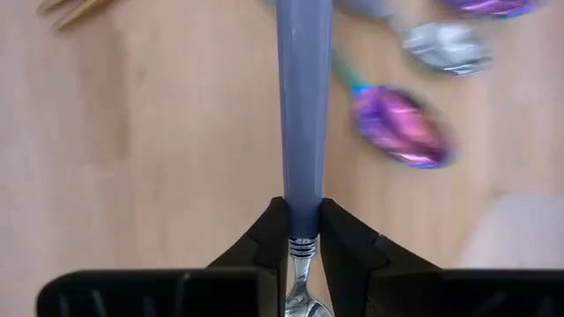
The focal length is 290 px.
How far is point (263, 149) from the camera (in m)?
0.188
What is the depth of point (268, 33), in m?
0.183
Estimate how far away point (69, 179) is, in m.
0.163
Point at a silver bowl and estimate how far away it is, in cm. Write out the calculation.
Position in the image: (445, 44)
Endpoints: (444, 72), (446, 23)
Size in the image = sqrt((446 - 444)**2 + (72 - 23)**2) = 49 px
Real size ~ 3.7 cm
Depth = focal length * real size / size in the image = 290 * 3.7 / 49 = 21.9 cm
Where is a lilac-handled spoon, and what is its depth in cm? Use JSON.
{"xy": [303, 114], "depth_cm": 8.5}
